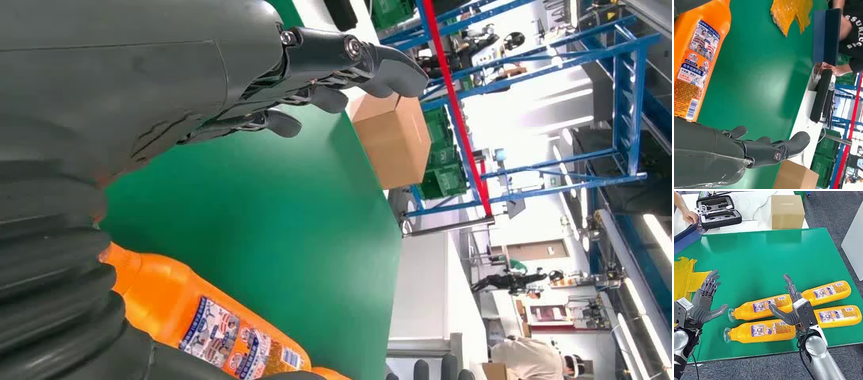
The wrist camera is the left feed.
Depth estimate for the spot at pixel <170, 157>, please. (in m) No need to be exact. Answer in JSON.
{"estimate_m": 0.35}
